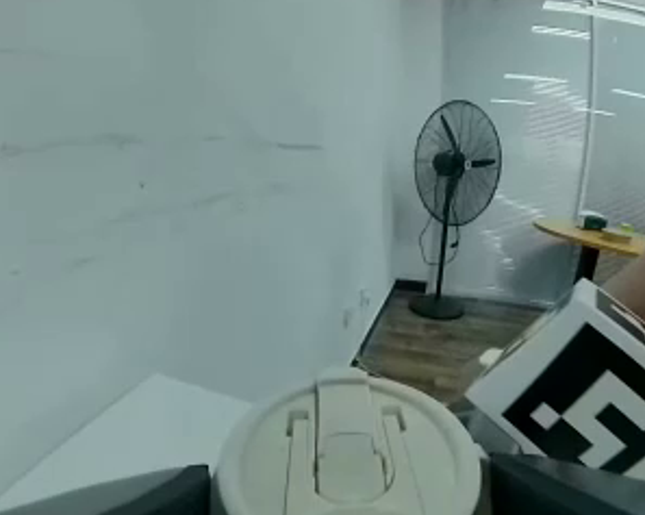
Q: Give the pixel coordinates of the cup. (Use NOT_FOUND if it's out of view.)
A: (348, 496)
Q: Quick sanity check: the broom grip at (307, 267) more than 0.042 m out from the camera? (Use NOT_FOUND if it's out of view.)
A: NOT_FOUND
